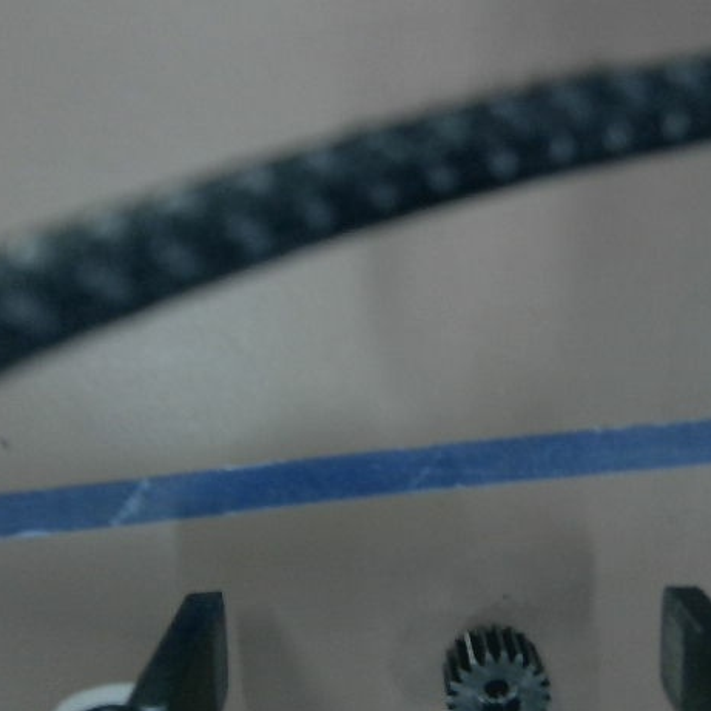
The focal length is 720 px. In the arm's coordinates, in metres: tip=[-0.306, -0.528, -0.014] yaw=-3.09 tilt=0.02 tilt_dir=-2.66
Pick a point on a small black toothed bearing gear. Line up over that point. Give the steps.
Small black toothed bearing gear: pixel (494, 668)
Going straight down, the gripper lands at: (439, 604)
Offset right in the image ≈ 0.011 m
Offset up in the image ≈ -0.009 m
Image right, in the arm's axes = (cos(yaw), sin(yaw)) = (cos(-3.09), sin(-3.09)) = (-0.999, -0.052)
Image up, in the arm's axes = (-sin(yaw), cos(yaw)) = (0.052, -0.999)
Move = offset right · image right + offset up · image up = 0.011 · (-0.999, -0.052) + (-0.009) · (0.052, -0.999) = (-0.011, 0.008) m
New position = tip + move = (-0.306, -0.528) + (-0.011, 0.008) = (-0.317, -0.520) m
Distance to move = √((-0.011)² + 0.008²) = 0.014 m
Lined up before moving (within 0.02 m)? 0.014 < 0.02, so yes
